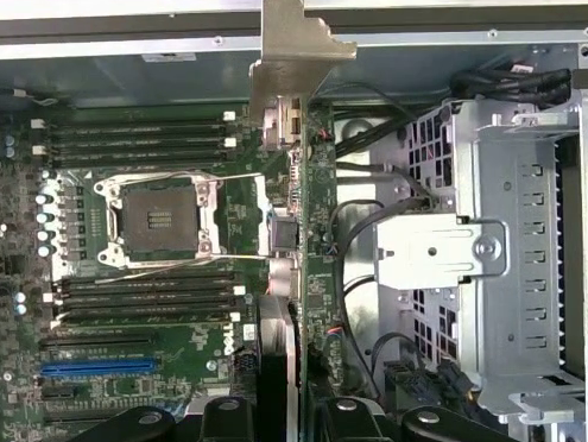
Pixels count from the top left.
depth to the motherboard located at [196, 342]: 373mm
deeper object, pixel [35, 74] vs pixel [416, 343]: pixel [416, 343]
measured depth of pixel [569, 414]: 261mm
